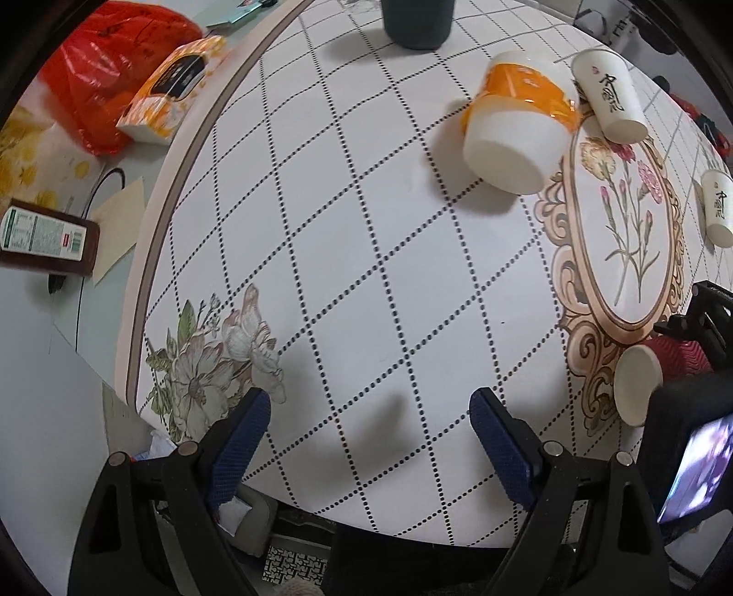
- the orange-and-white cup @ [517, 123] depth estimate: 15.0 cm.
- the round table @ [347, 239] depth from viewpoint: 24.3 cm.
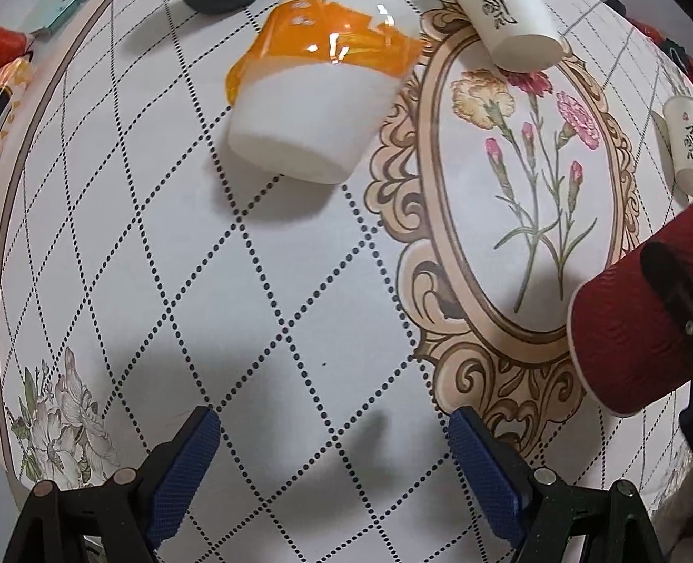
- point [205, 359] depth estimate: 20.7 cm.
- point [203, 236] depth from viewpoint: 21.2 cm.
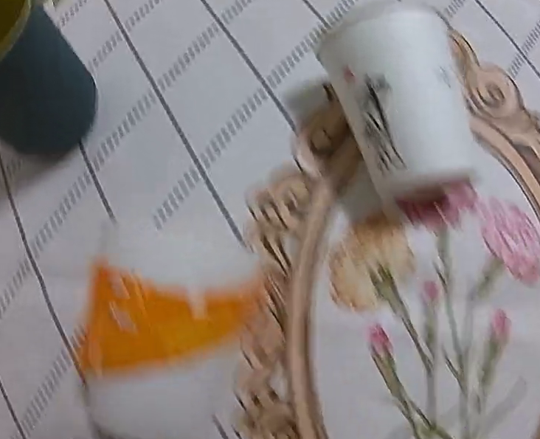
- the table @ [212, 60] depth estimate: 28.6 cm.
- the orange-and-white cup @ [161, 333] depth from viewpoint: 16.8 cm.
